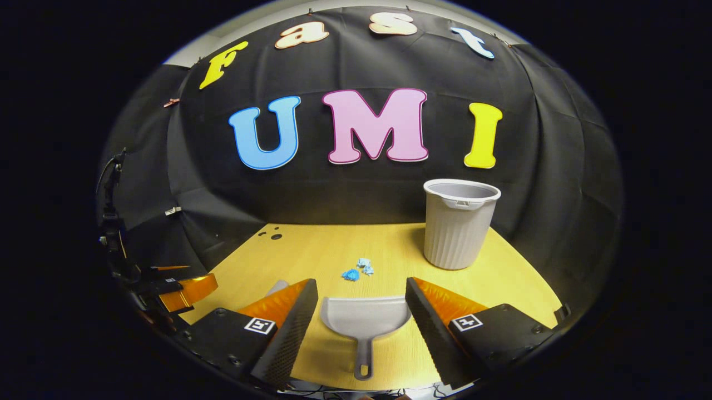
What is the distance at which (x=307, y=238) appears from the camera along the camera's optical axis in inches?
27.42

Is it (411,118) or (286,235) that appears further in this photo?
(286,235)

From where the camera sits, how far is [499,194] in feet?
1.089

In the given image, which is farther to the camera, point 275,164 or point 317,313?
point 275,164

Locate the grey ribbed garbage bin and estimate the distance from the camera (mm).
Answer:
(459, 222), 366 mm

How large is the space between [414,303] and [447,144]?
607mm

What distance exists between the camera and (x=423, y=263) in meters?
0.495

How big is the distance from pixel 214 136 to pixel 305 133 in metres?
0.461

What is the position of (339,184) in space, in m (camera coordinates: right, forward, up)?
(-0.067, 0.657, 0.083)

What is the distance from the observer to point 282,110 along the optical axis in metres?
0.514

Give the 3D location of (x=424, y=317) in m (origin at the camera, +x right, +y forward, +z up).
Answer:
(0.044, 0.087, -0.083)

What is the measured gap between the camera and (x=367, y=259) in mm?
513

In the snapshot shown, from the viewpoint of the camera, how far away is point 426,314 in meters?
0.085

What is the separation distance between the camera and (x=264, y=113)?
1.693ft

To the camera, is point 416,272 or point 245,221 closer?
point 416,272

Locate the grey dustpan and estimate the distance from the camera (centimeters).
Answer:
(364, 322), 30.7 centimeters

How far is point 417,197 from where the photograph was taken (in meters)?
0.661

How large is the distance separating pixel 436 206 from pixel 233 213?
872mm

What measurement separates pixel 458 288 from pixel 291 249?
580 mm
